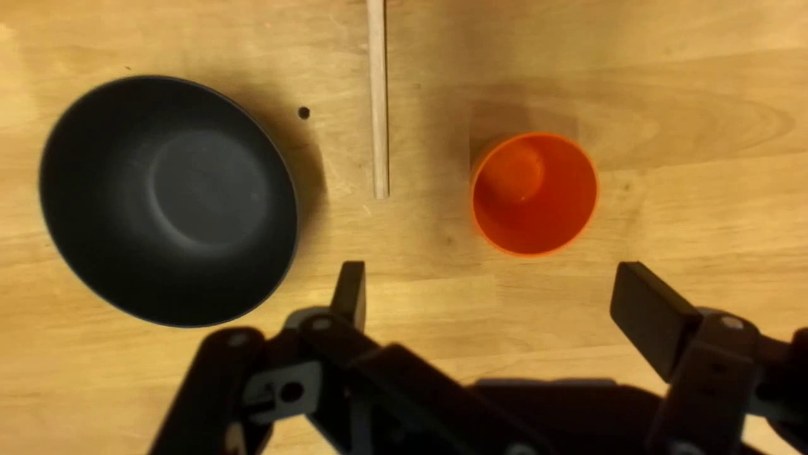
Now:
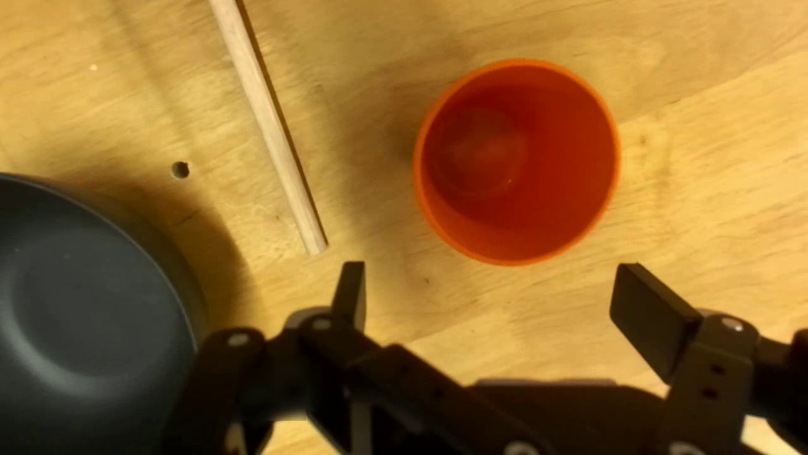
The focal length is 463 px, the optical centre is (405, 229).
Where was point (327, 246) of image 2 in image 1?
[388, 195]
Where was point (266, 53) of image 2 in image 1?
[389, 51]
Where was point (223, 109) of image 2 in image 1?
[347, 80]
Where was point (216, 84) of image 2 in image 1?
[348, 62]
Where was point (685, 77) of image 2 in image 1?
[668, 152]
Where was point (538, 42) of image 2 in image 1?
[577, 98]
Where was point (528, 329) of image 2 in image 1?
[508, 294]
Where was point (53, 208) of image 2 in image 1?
[213, 115]
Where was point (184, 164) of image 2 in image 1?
[307, 110]
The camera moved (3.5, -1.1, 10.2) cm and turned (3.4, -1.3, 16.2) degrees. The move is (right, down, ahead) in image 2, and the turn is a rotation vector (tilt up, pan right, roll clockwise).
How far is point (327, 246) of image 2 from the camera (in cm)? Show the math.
Same point in image 1: (388, 195)
Lens distortion: small
Without the rotation = (388, 195) rotated by (-3.4, 1.3, -16.2) degrees = (393, 227)
Parallax in x = 393 − 327 = 66 px
Pixels from centre = 393 − 405 = -12 px
Depth = (focal length × move right − pixels from centre × move ahead) / parallax = (463 × 3.5 − (-12) × 10.2) / 66 = (1620.5 − (-122.4)) / 66 = 1742.9 / 66 = 26.4 cm
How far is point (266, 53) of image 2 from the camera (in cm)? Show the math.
Same point in image 1: (389, 51)
Lens distortion: small
Without the rotation = (389, 51) rotated by (-3.4, 1.3, -16.2) degrees = (355, 92)
Parallax in x = 355 − 266 = 89 px
Pixels from centre = 355 − 405 = -50 px
Depth = (focal length × move right − pixels from centre × move ahead) / parallax = (463 × 3.5 − (-50) × 10.2) / 89 = (1620.5 − (-510)) / 89 = 2130.5 / 89 = 23.9 cm
